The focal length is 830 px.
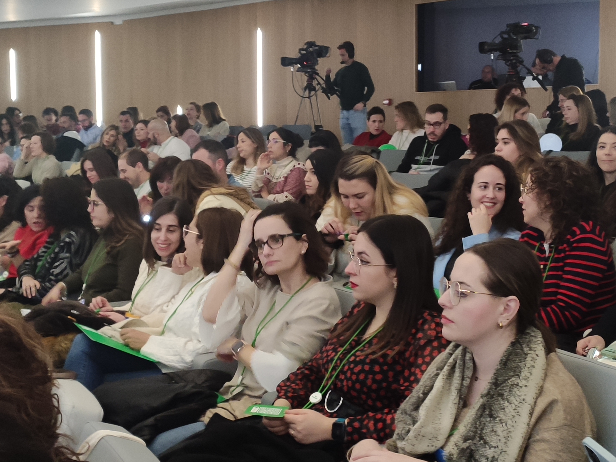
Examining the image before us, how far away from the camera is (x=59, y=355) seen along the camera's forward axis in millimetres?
3540

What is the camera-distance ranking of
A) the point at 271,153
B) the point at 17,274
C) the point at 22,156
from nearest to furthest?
the point at 17,274 → the point at 271,153 → the point at 22,156

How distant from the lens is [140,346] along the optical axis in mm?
3397

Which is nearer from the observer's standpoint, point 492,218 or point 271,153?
point 492,218

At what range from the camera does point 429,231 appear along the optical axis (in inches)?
105

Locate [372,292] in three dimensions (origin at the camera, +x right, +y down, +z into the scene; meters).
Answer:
(0.20, 0.19, 2.55)

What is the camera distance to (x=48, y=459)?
130cm

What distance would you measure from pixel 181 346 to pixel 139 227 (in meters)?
1.41

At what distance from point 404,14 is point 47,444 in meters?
10.4

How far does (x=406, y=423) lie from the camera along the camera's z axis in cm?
208

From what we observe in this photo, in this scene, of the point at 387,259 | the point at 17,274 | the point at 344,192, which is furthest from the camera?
the point at 17,274

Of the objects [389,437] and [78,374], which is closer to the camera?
[389,437]

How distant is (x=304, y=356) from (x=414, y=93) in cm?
895

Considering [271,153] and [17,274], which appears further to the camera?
[271,153]

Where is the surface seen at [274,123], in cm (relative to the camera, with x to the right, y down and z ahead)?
(-54, -173, 1342)

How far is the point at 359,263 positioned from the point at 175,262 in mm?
1435

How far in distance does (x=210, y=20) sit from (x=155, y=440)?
40.8 feet

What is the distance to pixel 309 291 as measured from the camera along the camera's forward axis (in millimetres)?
2997

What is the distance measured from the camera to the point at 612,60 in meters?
9.11

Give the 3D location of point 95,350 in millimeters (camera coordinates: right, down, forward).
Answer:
(-864, 486, 3482)

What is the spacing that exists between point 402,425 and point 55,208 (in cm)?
340

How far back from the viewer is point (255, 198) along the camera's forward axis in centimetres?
629

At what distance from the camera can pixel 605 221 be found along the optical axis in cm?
335
